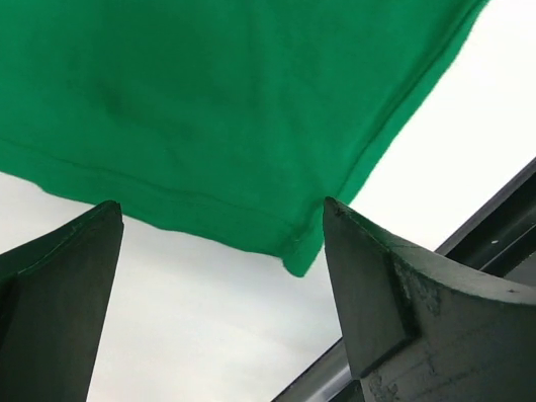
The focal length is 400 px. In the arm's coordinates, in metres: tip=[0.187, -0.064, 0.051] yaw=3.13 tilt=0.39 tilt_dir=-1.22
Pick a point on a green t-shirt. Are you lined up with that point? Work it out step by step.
Green t-shirt: at (193, 49)
Spot straight below the gripper: (233, 157)
Gap right in the picture ≈ -0.017 m
Gap up in the picture ≈ 0.051 m
Picture right, in the arm's axes = (cos(yaw), sin(yaw)) = (cos(3.13), sin(3.13)) = (-1.000, 0.012)
Picture up, in the arm's axes = (-sin(yaw), cos(yaw)) = (-0.012, -1.000)
Move = gap right × picture right + gap up × picture up = -0.017 × (-1.000, 0.012) + 0.051 × (-0.012, -1.000) = (0.016, -0.051) m
Target = tip + move = (0.187, -0.064) + (0.016, -0.051) = (0.203, -0.115) m
Length of the move = √(0.016² + (-0.051)²) = 0.053 m
Lined up (within 0.02 m)? 0.053 ≥ 0.02, so no
